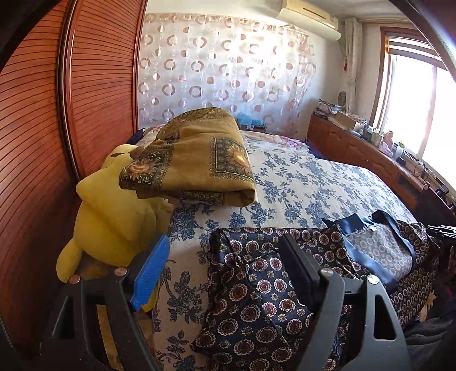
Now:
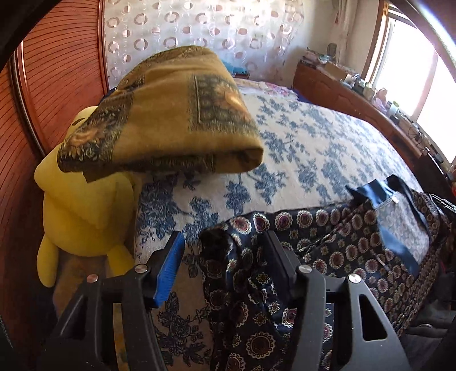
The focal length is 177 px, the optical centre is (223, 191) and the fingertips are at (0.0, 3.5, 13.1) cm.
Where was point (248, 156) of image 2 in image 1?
[246, 195]
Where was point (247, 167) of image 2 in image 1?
[245, 203]
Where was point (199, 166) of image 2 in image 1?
[214, 199]
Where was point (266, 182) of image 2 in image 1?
[259, 214]
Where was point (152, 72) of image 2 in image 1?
[185, 129]
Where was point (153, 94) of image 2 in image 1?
[187, 149]
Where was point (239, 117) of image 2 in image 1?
[241, 169]
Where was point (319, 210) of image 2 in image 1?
[293, 229]
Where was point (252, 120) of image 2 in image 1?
[250, 172]
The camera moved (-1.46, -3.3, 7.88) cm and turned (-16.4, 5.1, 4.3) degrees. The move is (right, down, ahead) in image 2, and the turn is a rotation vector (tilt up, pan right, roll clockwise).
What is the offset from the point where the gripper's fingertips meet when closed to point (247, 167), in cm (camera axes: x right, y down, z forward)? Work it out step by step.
Same point in image 1: (245, 203)
Lens distortion: small
Without the rotation = (245, 203) rotated by (16.4, -5.1, -4.3) degrees = (228, 151)
Disparity in x = 228 − 247 = -19 px
Pixels from centre = 228 − 223 = 5 px
Depth = (focal length × move right − pixels from centre × move ahead) ÷ disparity = (177 × (-1.46) − 5 × 7.88) ÷ (-19) = (-258.42 − 39.4) ÷ (-19) = -297.82 ÷ (-19) = 15.7 cm
Right of the camera = (x − centre x) × depth ÷ focal length = (247 − 223) × 15.7 ÷ 177 = 2.1 cm
Down from the camera = (y − centre y) × depth ÷ focal length = (167 − 191) × 15.7 ÷ 177 = -2.1 cm
From the fingertips = (right, down, depth) − fingertips = (2.1, -2.1, 15.7) − (0.0, 3.5, 13.1) = (2.1, -5.6, 2.6) cm
Between the fingers? no
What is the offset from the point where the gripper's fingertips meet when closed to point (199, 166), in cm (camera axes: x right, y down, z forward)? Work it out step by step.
Same point in image 1: (214, 199)
Lens distortion: small
Without the rotation = (214, 199) rotated by (16.4, -5.1, -4.3) degrees = (196, 149)
Disparity in y = 149 − 166 = -17 px
Pixels from centre = 149 − 191 = -42 px
Depth = (focal length × move down − pixels from centre × move ahead) ÷ disparity = (177 × (-3.3) − (-42) × 7.88) ÷ (-17) = (-584.1 − (-330.96)) ÷ (-17) = -253.14 ÷ (-17) = 14.9 cm
Right of the camera = (x − centre x) × depth ÷ focal length = (199 − 223) × 14.9 ÷ 177 = -2.0 cm
Down from the camera = (y − centre y) × depth ÷ focal length = (166 − 191) × 14.9 ÷ 177 = -2.1 cm
From the fingertips = (right, down, depth) − fingertips = (-2.0, -2.1, 14.9) − (0.0, 3.5, 13.1) = (-2.0, -5.6, 1.8) cm
Between the fingers? no
